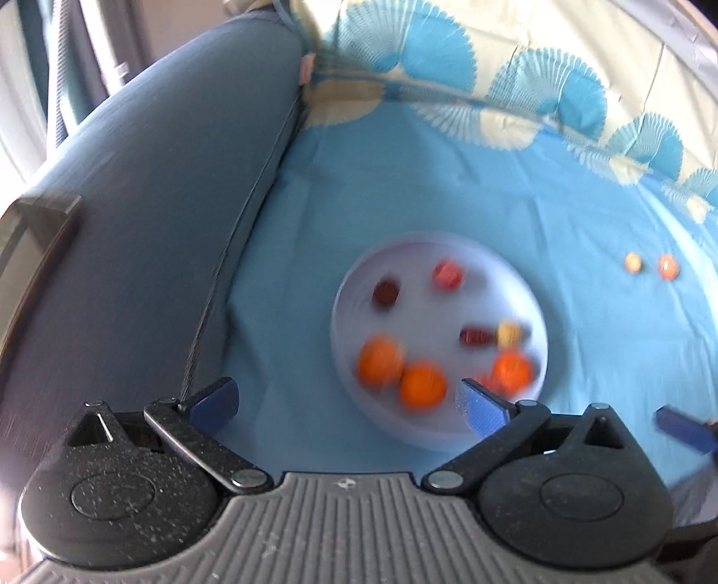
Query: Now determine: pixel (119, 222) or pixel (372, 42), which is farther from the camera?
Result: pixel (372, 42)
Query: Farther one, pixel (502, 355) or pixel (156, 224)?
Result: pixel (502, 355)
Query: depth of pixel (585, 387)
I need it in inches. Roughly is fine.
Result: 11
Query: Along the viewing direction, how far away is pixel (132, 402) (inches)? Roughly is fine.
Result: 6
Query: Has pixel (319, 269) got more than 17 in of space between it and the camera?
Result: Nope.
